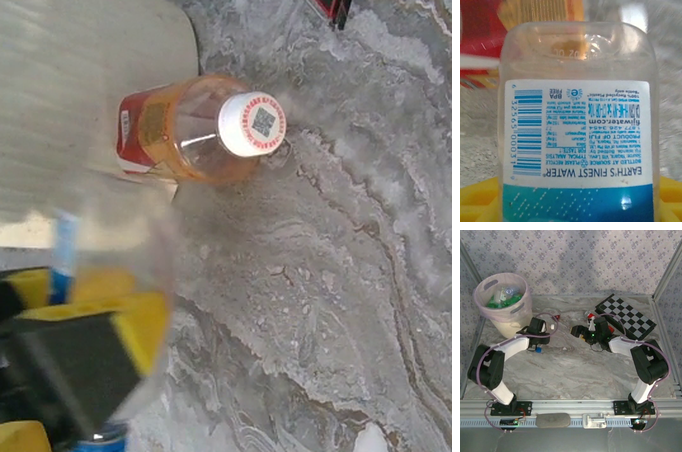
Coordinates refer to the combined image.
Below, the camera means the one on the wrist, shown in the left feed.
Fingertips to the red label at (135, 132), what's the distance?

247 millimeters

